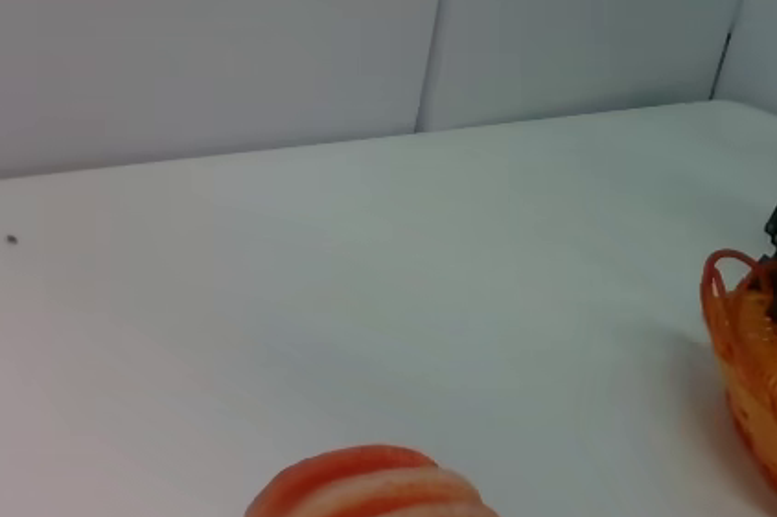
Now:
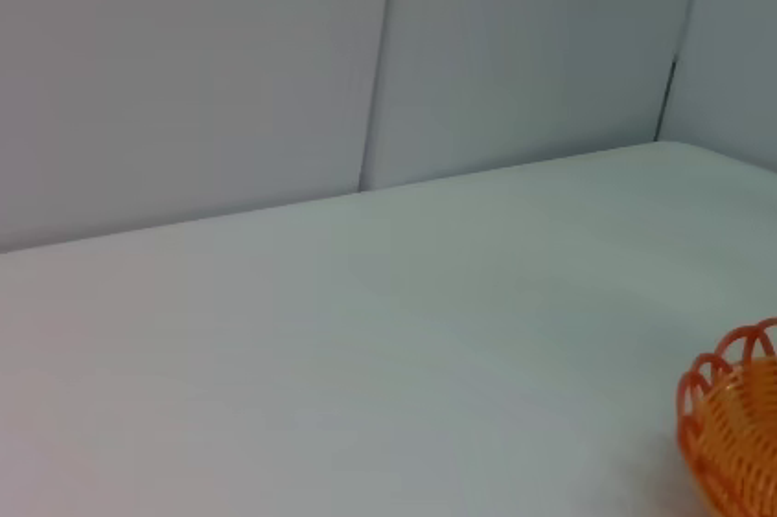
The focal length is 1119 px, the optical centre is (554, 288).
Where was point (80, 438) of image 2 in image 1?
[141, 348]
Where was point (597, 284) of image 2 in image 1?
[651, 231]
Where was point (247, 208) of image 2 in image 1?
[304, 144]
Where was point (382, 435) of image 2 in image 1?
[435, 360]
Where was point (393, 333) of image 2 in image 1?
[447, 267]
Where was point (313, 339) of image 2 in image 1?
[369, 269]
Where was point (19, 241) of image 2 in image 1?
[82, 164]
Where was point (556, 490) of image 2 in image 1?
[608, 421]
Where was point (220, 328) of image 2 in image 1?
[277, 254]
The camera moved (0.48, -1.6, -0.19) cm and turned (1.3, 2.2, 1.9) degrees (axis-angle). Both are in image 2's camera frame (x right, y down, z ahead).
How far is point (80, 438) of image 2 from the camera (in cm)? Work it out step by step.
In image 1: (141, 348)
Lens distortion: small
Without the rotation = (141, 348) rotated by (-1.3, -2.2, -1.9) degrees = (93, 389)
Parallax in y = 389 − 438 = -49 px
Pixels from centre = 389 − 288 = 101 px
Depth = (focal length × move down − pixels from centre × move ahead) ÷ parallax = (1119 × (-1.6) − 101 × (-0.19)) ÷ (-49) = (-1790.4 − (-19.19)) ÷ (-49) = -1771.21 ÷ (-49) = 36.1 cm
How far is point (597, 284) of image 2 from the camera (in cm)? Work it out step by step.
In image 1: (651, 231)
Lens distortion: small
Without the rotation = (651, 231) rotated by (-1.3, -2.2, -1.9) degrees = (606, 254)
Parallax in y = 254 − 284 = -30 px
Pixels from centre = 254 − 288 = -34 px
Depth = (focal length × move down − pixels from centre × move ahead) ÷ parallax = (1119 × (-1.6) − (-34) × (-0.19)) ÷ (-30) = (-1790.4 − 6.46) ÷ (-30) = -1796.86 ÷ (-30) = 59.9 cm
